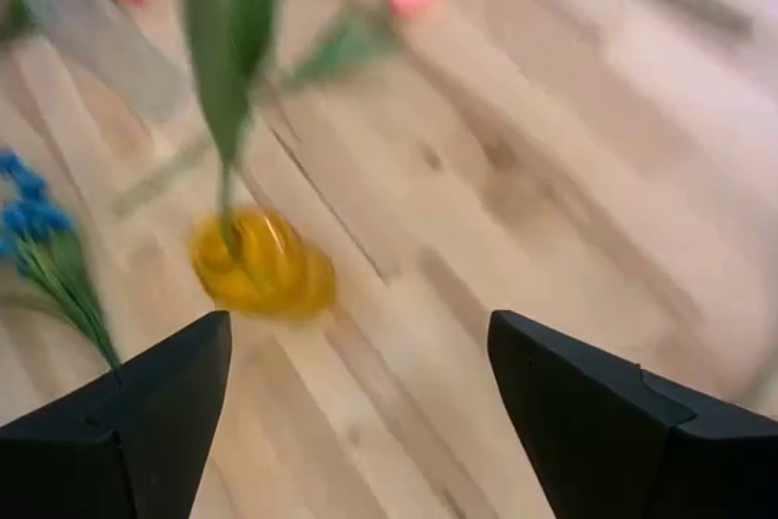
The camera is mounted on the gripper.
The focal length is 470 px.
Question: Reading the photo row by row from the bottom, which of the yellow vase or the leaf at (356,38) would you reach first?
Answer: the yellow vase

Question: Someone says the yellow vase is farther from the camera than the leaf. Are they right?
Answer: no

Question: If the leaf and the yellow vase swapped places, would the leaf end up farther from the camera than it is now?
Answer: no

